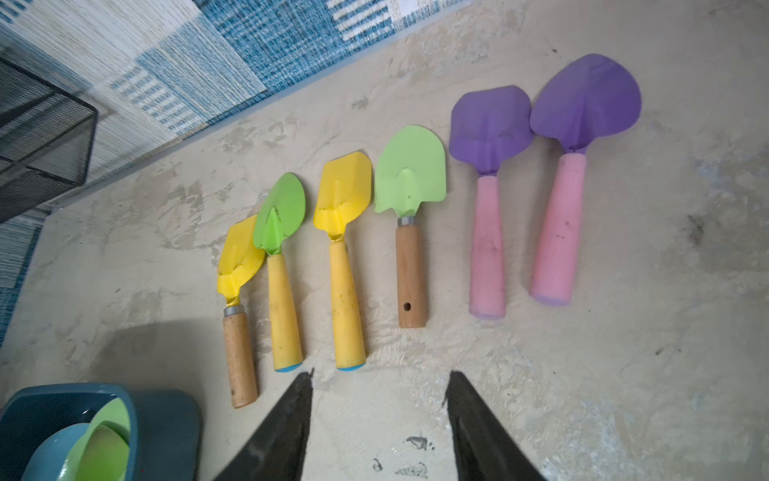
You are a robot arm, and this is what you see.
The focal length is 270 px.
Q: Someone meant to say 'the left one' of the yellow shovel at (345, 179) and the purple blade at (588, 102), as the camera sees them, but said 'the right one' by mistake. Which did they intend, the yellow shovel at (345, 179) or the purple blade?
A: The yellow shovel.
Q: If the gripper were lined up over the yellow shovel at (345, 179) but meant to reach the purple shovel at (492, 134), which way should it shift in the image, right or left?
A: Right.
Q: I want to add a text label beside the purple blade on its side away from the gripper. Should it go to the left or right of the purple blade?
A: Right.
Q: In OpenGL-style texture coordinates with v = 0 at the bottom of the image, which has the smaller v, the purple blade or the yellow shovel at (345, 179)?
A: The yellow shovel.
